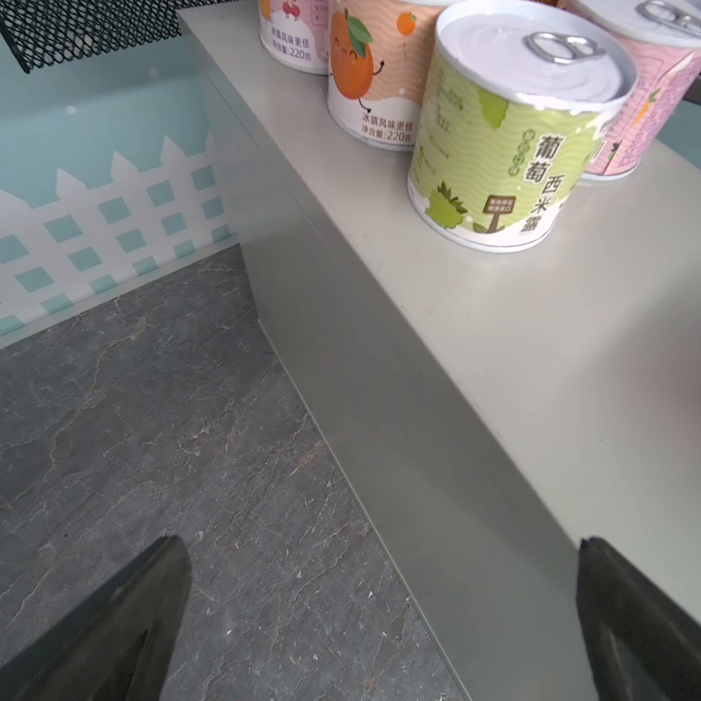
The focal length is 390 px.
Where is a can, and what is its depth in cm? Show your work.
Location: (532, 76)
Edge pixels: (422, 110), (599, 143)
Span in the image = sqrt((599 - 422)^2 + (143 - 110)^2) = 180 px
Actual span ≈ 6.7 cm
Depth = focal length * actual span / span in the image = 390 * 6.7 / 180 = 14.5 cm
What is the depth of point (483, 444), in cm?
14.1
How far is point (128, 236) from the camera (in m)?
0.54
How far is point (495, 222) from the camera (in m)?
0.17
